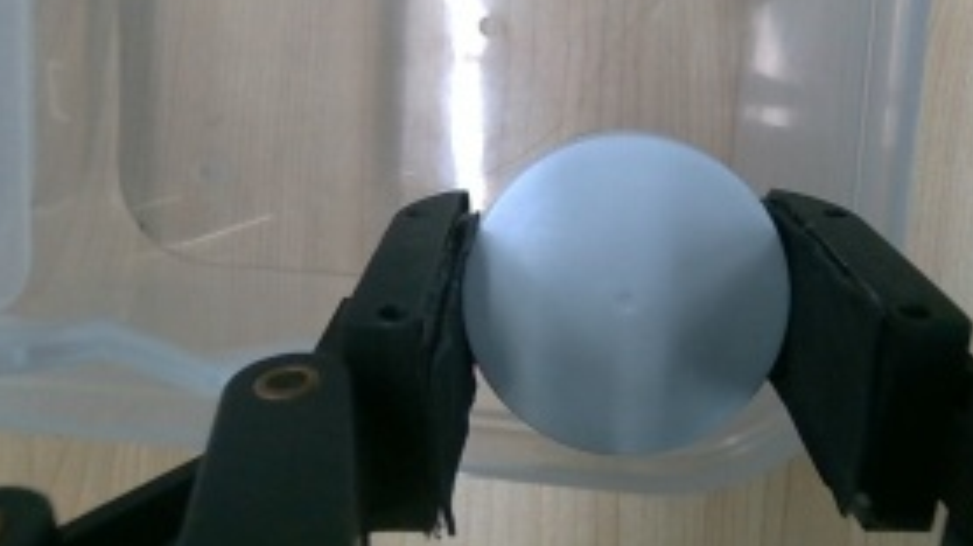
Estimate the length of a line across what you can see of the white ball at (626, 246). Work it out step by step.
True size ≈ 3.8 cm
Edges: (626, 134), (626, 453)
Size in the image = 453 − 134 = 319 px
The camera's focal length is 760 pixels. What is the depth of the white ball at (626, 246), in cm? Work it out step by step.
Distance = focal length × true size / size in the image = 760 × 3.8 / 319 = 9.1 cm
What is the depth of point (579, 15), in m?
0.21
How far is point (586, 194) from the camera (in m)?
0.09
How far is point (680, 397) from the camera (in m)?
0.09
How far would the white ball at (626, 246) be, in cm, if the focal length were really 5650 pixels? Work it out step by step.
Distance = focal length × true size / size in the image = 5650 × 3.8 / 319 = 67.3 cm
